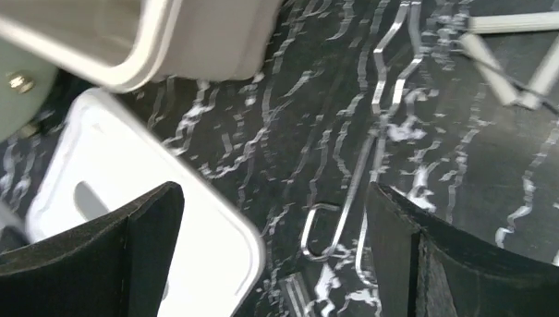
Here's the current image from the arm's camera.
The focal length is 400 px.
| distance to pixel (516, 56) minus distance to pixel (460, 275) | 18.6cm |
| pixel (249, 238) z distance from camera | 35.1cm |
| pixel (443, 89) camera range | 27.7cm |
